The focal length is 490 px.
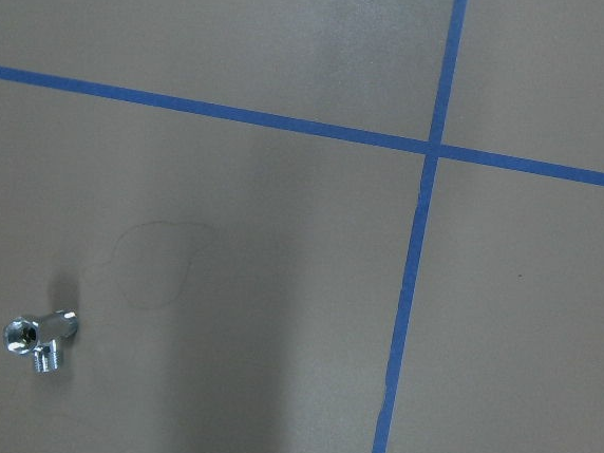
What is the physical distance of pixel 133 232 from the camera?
0.387 metres

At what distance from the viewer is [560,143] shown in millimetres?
374

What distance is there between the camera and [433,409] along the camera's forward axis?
37.3cm

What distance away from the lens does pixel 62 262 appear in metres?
0.388

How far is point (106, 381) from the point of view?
1.261ft

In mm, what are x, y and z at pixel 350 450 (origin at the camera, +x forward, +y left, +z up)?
(375, -37, -172)

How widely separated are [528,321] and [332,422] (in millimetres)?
170

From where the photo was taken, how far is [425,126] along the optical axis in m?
0.379

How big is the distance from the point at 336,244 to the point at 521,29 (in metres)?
0.223

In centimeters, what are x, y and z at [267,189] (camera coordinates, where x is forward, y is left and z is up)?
(38.3, 2.7, 2.9)

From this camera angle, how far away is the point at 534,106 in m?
0.376

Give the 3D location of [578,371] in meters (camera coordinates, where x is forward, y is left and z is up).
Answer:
(0.369, -0.212, -0.111)

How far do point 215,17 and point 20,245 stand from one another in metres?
0.238

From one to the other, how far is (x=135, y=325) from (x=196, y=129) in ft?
0.530

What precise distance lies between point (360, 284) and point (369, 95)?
14.9 cm

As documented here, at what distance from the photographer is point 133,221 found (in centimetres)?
38.7

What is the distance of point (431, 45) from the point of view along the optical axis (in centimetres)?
38.0

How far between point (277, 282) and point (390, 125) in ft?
0.498
